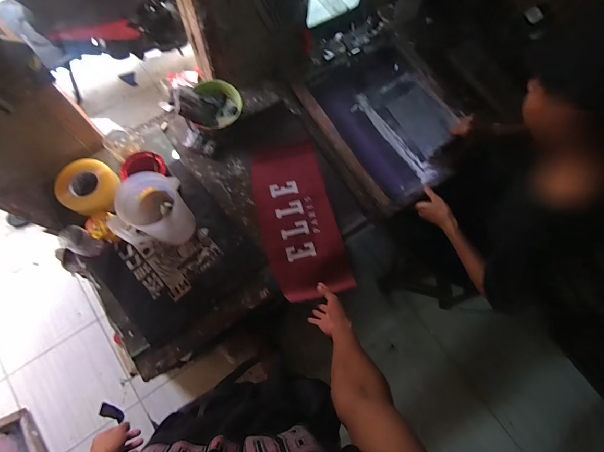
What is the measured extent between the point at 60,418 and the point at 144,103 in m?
1.534

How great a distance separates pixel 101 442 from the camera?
0.575 metres

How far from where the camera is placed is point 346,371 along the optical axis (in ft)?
1.672

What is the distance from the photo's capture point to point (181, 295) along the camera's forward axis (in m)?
0.835

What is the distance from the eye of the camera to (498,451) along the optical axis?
48.60 inches

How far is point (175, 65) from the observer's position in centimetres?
167.0

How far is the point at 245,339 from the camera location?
84.4 cm

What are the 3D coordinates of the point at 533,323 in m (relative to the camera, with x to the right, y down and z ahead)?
(0.945, 0.399, 1.292)

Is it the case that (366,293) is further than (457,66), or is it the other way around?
(366,293)

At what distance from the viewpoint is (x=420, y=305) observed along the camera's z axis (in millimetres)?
1446

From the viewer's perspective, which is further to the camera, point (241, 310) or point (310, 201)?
point (310, 201)

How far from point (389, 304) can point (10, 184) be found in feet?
4.721

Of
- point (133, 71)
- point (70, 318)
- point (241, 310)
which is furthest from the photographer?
point (133, 71)

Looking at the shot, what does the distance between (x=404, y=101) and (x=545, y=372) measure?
3.760ft

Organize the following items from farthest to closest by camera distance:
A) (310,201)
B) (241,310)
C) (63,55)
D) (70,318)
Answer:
(63,55), (70,318), (310,201), (241,310)

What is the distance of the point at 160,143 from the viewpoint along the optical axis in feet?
3.196

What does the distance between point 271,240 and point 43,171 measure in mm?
680

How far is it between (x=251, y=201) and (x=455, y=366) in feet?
3.786

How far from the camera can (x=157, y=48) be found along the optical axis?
161.6 cm

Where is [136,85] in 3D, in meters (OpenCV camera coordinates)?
(-0.900, -0.767, 1.720)

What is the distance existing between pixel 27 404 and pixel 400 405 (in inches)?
59.56

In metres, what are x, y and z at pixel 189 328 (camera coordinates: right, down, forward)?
(-0.289, 0.264, 0.811)

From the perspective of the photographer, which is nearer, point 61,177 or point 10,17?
point 61,177
